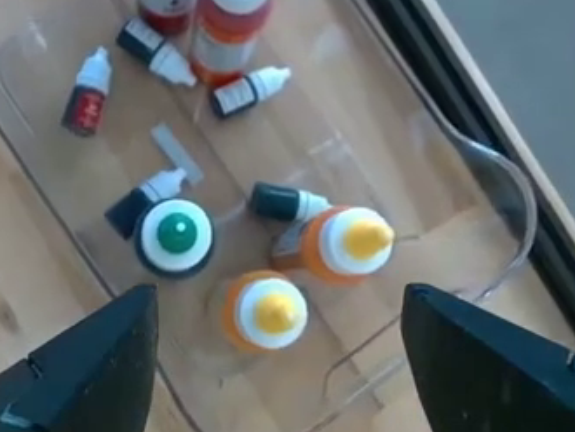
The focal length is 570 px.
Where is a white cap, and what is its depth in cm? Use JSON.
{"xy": [270, 298], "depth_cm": 21.5}
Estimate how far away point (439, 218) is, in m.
0.343
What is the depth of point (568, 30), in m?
1.391
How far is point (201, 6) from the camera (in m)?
0.260
